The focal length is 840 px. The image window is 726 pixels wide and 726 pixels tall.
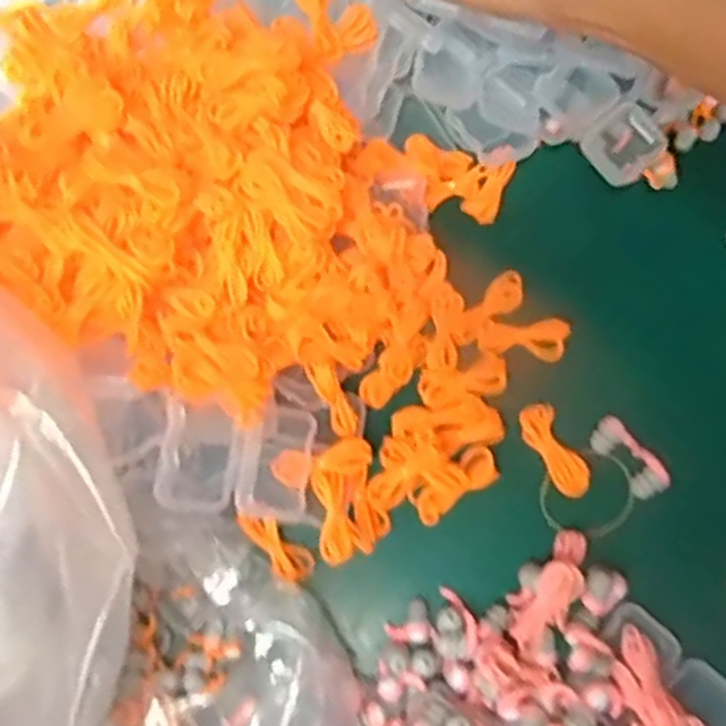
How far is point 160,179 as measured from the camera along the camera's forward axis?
1.225 ft

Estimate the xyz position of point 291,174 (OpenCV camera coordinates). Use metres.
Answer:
(-0.033, -0.088, 0.393)

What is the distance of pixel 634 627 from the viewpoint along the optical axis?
0.426 metres

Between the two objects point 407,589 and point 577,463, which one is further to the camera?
point 407,589

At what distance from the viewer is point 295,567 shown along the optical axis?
434 millimetres

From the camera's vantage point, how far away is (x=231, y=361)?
1.308 feet

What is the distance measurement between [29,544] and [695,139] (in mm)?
421

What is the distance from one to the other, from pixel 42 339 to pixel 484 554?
444mm

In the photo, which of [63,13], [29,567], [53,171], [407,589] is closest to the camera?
[29,567]

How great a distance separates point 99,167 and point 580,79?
28.1 centimetres

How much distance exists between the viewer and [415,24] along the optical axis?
0.446m

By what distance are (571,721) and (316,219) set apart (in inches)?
10.50

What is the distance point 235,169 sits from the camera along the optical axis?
1.261 ft

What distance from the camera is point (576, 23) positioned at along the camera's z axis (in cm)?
41.1

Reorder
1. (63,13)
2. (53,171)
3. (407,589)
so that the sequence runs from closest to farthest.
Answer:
(53,171)
(63,13)
(407,589)

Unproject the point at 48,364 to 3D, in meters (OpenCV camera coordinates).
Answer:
(-0.128, 0.000, 0.341)

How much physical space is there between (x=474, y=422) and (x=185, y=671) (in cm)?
19.3

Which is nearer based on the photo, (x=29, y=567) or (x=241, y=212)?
(x=29, y=567)

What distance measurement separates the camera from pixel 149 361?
1.269 ft

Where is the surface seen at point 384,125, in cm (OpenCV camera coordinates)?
(1.2, -13.9, 49.1)

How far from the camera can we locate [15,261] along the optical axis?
38.3 cm

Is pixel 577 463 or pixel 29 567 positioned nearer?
pixel 29 567

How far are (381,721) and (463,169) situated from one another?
300mm
